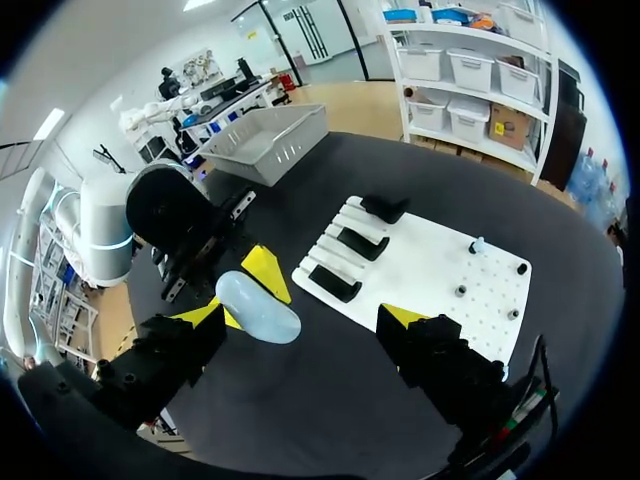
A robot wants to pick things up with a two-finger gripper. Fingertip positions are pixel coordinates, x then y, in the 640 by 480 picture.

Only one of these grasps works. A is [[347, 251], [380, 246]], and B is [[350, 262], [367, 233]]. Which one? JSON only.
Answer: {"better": "B", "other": "too_narrow"}

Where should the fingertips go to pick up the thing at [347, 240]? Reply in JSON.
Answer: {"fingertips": [[354, 262], [371, 236]]}

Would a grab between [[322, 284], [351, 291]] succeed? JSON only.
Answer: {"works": false, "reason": "too_narrow"}

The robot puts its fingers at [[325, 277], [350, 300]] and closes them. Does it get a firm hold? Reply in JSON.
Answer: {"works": false, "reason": "too_narrow"}

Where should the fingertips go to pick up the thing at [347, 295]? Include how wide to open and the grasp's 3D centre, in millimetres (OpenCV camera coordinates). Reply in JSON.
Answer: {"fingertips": [[326, 304], [347, 273]], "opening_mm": 43, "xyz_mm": [34, 63, 235]}

